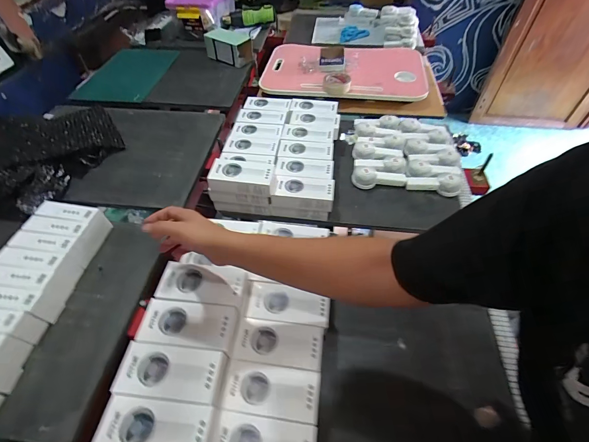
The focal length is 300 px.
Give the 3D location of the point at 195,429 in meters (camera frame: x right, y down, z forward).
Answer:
(-0.129, 0.270, 0.392)

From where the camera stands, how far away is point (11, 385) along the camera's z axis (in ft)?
1.762

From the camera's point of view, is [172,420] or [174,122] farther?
[174,122]

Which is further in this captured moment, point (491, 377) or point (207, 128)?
point (207, 128)

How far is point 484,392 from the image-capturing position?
51.7cm

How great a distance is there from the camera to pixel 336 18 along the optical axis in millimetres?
1482

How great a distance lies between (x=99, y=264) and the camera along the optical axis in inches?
27.01

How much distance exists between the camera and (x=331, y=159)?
30.35 inches

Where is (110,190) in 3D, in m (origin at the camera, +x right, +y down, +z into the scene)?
(-0.495, -0.081, 0.812)

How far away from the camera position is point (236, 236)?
0.433m

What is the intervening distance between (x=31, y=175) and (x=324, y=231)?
817 mm

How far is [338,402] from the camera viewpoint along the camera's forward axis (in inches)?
20.07

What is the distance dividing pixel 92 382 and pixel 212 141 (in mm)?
691

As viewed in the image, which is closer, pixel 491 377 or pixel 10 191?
pixel 491 377

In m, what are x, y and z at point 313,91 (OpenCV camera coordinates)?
(0.063, -0.437, 1.023)

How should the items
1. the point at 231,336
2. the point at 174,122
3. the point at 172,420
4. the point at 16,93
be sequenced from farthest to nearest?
the point at 16,93 > the point at 174,122 > the point at 231,336 > the point at 172,420

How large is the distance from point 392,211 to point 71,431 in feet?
2.494

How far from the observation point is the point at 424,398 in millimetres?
517

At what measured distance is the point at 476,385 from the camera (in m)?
0.523

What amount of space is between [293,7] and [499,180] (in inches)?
75.78

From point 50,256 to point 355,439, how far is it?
677mm

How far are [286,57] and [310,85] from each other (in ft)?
0.770

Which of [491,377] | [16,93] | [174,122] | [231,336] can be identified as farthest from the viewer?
[16,93]
